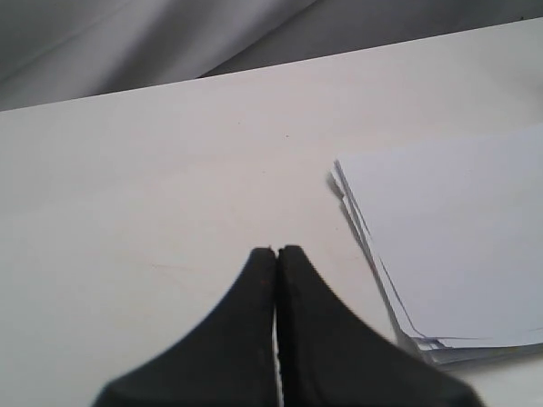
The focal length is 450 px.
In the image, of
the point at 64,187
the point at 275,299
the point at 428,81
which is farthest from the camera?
the point at 428,81

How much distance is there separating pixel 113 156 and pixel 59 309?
210mm

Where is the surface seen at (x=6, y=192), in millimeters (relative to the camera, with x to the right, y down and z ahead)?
(-280, -12, 480)

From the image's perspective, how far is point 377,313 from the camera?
0.315 meters

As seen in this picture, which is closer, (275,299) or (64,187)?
(275,299)

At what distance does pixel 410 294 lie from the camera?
0.318m

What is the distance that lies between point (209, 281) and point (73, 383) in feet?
0.365

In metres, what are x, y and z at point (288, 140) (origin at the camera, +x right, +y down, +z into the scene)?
(0.019, -0.071, 0.497)

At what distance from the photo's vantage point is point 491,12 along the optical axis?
95.6 centimetres

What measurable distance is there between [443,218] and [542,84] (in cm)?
28.5

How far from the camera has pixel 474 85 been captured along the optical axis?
543 mm

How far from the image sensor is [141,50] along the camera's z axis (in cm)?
83.2

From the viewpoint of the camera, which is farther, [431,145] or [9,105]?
[9,105]

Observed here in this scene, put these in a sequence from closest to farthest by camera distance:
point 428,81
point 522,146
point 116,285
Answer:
point 116,285
point 522,146
point 428,81

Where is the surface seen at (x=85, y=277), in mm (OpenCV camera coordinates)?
(-152, 60, 372)

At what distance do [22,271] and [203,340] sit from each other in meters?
0.373

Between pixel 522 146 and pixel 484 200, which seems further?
pixel 522 146

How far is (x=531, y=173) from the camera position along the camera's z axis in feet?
1.305

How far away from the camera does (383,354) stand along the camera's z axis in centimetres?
6.9

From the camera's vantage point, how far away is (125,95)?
2.085 feet

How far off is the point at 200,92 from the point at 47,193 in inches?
9.71

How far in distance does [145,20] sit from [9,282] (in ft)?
1.899

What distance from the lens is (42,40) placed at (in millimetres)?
776
